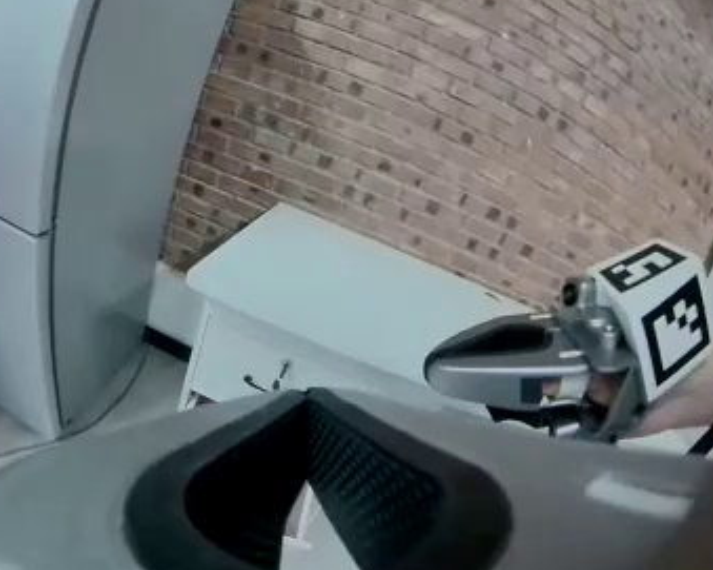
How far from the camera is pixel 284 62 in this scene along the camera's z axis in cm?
79.1

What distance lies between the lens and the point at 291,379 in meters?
0.56

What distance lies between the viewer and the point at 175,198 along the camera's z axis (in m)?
0.96

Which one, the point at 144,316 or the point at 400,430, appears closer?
the point at 400,430

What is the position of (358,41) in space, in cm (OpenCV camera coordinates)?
(2.7, -71.4, 77.4)

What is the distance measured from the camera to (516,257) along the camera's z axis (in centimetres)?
108.2

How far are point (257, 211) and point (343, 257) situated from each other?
1.296 ft

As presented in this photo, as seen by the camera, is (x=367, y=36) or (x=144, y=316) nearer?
(x=367, y=36)

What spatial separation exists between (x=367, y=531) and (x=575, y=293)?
20.9 cm

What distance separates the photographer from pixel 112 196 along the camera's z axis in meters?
0.57

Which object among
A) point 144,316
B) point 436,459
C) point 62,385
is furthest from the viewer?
point 144,316

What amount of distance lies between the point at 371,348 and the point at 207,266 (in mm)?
285

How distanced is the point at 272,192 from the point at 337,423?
969 mm

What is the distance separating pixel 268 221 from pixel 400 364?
492 mm

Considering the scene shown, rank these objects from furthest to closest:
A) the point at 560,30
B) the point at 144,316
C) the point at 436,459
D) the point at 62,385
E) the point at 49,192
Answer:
the point at 144,316, the point at 560,30, the point at 62,385, the point at 49,192, the point at 436,459

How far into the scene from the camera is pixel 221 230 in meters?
1.01

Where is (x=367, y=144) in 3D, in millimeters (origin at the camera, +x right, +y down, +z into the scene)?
(40, -427, 908)

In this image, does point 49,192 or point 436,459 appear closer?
point 436,459

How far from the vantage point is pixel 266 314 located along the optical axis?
0.44 meters

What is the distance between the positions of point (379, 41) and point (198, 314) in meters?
1.13

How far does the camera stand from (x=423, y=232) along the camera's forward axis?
103.2 centimetres

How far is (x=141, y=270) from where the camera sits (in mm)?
900

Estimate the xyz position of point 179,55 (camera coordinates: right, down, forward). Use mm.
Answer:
(-413, -547, 562)
